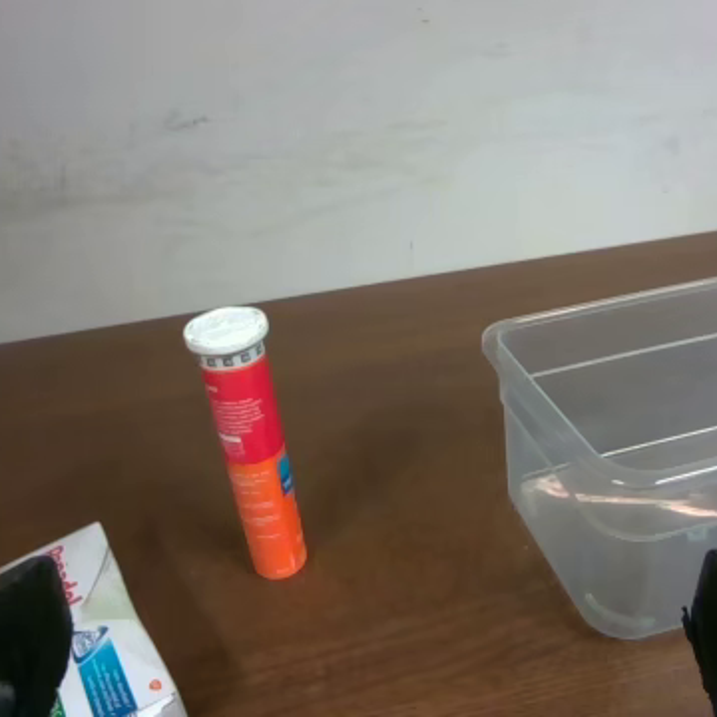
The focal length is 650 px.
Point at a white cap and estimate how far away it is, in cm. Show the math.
Location: (228, 329)
Edge pixels: (184, 331), (265, 331)
Apparent size = 265 − 184 = 81 px
Actual size ≈ 3.4 cm
Depth = focal length × actual size / apparent size = 650 × 3.4 / 81 = 27.3 cm
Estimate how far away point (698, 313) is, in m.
0.346
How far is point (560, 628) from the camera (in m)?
0.286
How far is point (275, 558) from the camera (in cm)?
31.8
